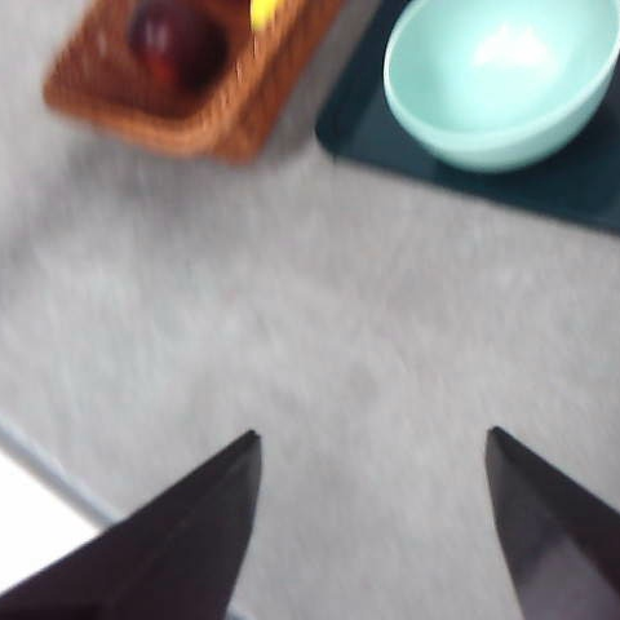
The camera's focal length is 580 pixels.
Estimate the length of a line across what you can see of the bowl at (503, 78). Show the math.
Actual size ~ 11.2 cm
Edge pixels: (384, 86), (609, 86)
Size in pixels = 609 - 384 = 225 px
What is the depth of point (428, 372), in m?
0.309
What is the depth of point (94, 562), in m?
0.075
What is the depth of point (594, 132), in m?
0.323
